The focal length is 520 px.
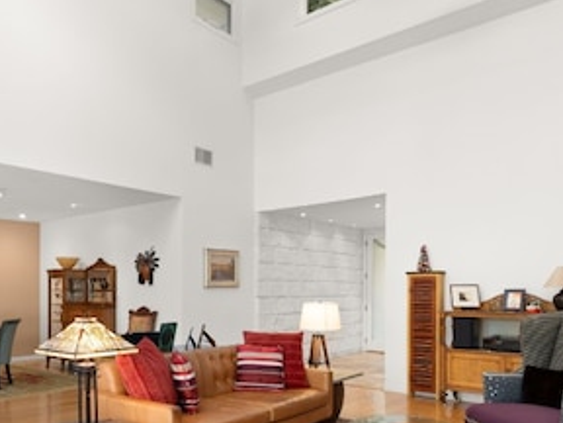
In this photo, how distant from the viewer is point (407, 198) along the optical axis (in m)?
7.02

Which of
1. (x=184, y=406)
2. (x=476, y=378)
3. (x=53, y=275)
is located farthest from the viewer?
(x=53, y=275)

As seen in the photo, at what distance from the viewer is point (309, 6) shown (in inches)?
317

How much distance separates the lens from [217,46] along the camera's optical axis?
8.08m

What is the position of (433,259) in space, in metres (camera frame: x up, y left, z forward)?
(-0.63, -1.75, 6.74)

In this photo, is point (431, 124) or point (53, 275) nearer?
point (431, 124)

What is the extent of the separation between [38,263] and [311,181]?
5.24 m

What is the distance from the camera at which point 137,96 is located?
21.8ft

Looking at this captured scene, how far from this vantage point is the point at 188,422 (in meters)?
3.13

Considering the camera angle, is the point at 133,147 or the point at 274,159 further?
the point at 274,159

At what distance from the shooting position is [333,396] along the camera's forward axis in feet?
15.1

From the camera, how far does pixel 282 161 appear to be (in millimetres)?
8170

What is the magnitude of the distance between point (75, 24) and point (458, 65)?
448cm

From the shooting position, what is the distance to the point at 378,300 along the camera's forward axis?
11.3 meters

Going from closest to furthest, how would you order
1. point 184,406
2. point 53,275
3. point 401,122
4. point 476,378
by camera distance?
point 184,406 → point 476,378 → point 401,122 → point 53,275

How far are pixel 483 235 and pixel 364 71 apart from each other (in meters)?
2.70

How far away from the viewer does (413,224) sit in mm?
6920

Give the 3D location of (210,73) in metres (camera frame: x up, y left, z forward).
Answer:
(1.95, 1.10, 7.88)

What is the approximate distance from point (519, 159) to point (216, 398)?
4.38 metres

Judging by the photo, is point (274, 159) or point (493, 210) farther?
point (274, 159)

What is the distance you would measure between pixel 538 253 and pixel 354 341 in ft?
14.9

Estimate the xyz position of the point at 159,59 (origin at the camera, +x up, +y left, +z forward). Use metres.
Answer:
(1.95, 1.65, 7.04)

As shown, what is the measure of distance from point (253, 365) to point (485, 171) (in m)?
3.78
